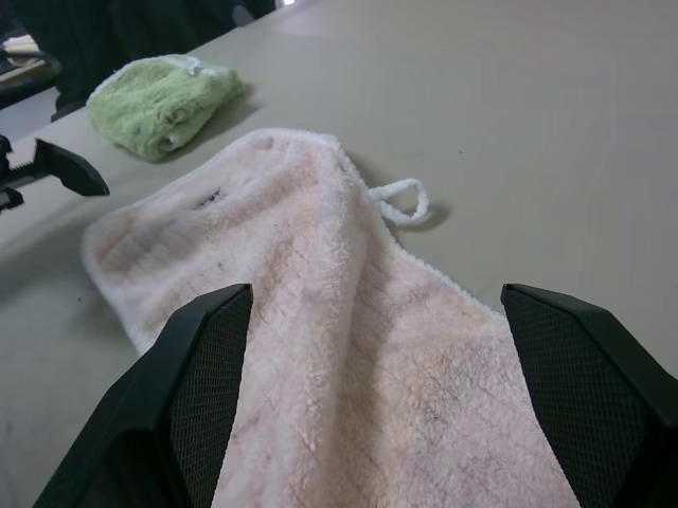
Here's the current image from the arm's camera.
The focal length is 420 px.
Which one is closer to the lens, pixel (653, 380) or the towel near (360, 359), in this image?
pixel (653, 380)
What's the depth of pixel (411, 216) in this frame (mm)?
281 mm
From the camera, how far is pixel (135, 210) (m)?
0.352 m
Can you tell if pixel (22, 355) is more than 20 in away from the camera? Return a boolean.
false
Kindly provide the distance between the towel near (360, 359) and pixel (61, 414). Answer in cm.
17.6 cm
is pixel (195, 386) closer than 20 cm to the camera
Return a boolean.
true
